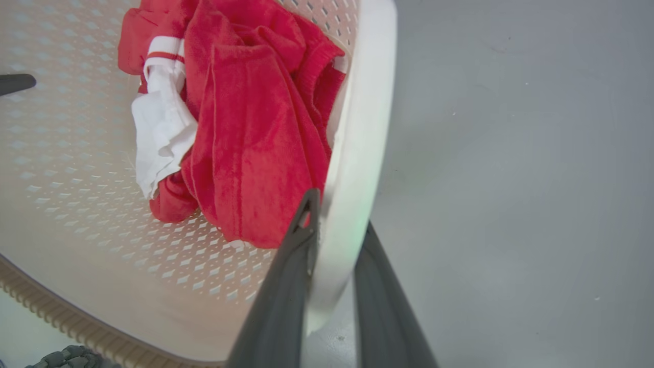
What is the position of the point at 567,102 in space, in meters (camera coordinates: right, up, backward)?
(0.185, 0.061, -0.185)

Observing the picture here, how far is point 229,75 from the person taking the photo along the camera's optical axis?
0.17 metres

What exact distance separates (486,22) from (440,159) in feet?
0.36

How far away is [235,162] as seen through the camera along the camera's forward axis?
184mm

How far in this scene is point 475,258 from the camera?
0.716ft

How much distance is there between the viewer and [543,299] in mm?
206

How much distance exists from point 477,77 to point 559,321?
0.716ft

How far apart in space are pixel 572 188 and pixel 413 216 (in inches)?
4.89

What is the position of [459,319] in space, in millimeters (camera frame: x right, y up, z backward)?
(124, -128, -231)

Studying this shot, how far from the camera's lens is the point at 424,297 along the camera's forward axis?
9.50 inches

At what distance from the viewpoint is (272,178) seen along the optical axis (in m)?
0.18

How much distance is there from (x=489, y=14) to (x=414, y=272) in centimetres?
22.7

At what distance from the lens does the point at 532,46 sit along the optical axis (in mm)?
185

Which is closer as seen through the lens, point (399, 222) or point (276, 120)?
point (276, 120)

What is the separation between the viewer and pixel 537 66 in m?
0.19

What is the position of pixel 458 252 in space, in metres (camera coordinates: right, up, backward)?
(0.118, -0.063, -0.222)

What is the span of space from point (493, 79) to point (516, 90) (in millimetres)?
19

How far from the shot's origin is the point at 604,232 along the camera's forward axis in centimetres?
18.8

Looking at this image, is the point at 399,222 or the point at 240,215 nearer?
the point at 240,215
